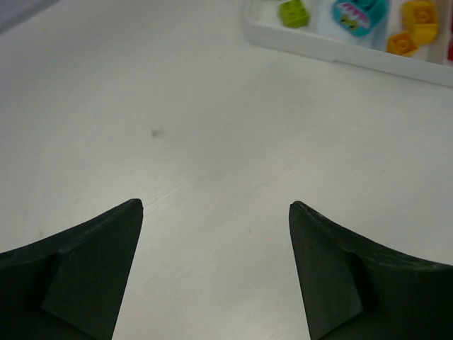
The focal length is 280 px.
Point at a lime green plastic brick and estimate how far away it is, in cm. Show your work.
Location: (294, 15)
Endpoints: (279, 14), (308, 14)
Span in the image = 308 - 279 = 29 px
Actual span ≈ 4.0 cm
Distance from the camera = focal length * actual span / span in the image = 280 * 4.0 / 29 = 38.6 cm
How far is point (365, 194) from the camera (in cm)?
35.5
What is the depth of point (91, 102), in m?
0.376
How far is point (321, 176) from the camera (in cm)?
36.0
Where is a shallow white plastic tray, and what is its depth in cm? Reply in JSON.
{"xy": [321, 40], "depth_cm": 35.3}
